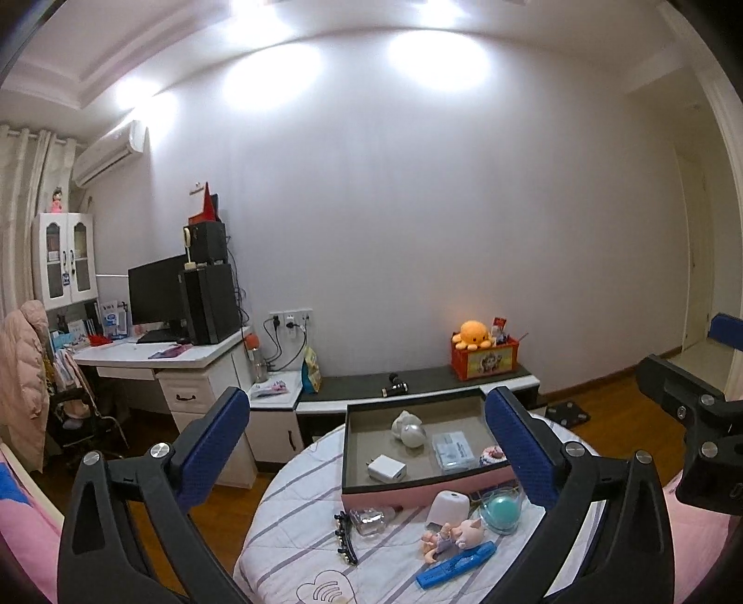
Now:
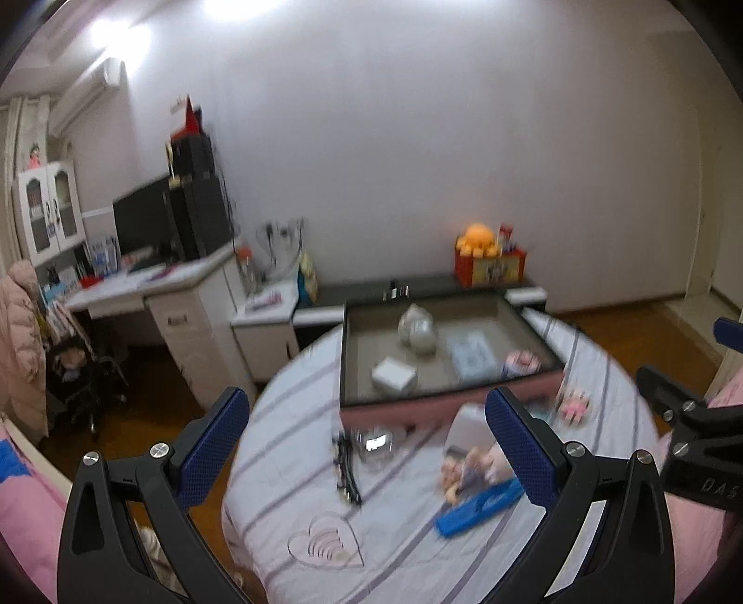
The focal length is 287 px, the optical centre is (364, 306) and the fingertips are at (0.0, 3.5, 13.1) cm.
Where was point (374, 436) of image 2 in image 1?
[369, 515]
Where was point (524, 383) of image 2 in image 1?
[498, 469]
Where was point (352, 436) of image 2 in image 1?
[351, 514]
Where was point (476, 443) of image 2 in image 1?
[449, 520]
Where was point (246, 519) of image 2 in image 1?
[260, 573]
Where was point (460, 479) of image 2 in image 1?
[437, 545]
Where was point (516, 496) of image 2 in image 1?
[484, 558]
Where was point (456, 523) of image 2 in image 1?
[432, 578]
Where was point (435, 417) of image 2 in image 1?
[419, 501]
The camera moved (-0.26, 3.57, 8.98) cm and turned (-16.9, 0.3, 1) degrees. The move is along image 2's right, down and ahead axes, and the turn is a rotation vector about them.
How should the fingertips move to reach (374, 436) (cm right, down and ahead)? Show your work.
Same point in image 1: (369, 515)
Lens distortion: too large to triangulate
Depth ≈ 30.5 cm
Right of the camera ≈ 1.1 cm
Down from the camera ≈ 15.0 cm
From the fingertips = (right, down, depth) − fingertips = (1.1, 15.0, 30.5) − (0.0, 3.5, 13.1) = (1.1, 11.5, 17.4) cm
Between the fingers? no
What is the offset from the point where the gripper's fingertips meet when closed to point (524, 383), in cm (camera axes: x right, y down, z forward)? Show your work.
Same point in image 1: (498, 469)
Lens distortion: too large to triangulate
Depth ≈ 29.0 cm
Right of the camera ≈ 18.8 cm
Down from the camera ≈ 9.1 cm
From the fingertips = (right, down, depth) − fingertips = (18.8, 9.1, 29.0) − (0.0, 3.5, 13.1) = (18.8, 5.6, 15.9) cm
Between the fingers? no
